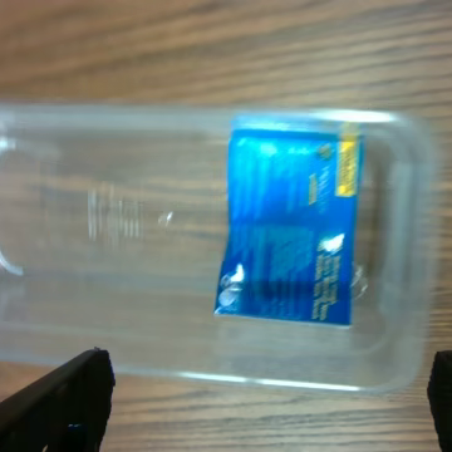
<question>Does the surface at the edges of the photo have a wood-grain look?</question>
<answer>Yes, it has a brown wood-grain look.</answer>
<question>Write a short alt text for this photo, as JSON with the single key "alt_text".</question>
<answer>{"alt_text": "A blue packet lying in a clear plastic container on a brown wood-grain surface, with black gripper fingers at the lower corners."}</answer>
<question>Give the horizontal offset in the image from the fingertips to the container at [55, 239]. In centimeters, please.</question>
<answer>left: 16.2</answer>
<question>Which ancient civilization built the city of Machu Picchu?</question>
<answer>The Inca</answer>
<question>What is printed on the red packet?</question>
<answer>The packet is blue rather than red, and its print is too blurry to read.</answer>
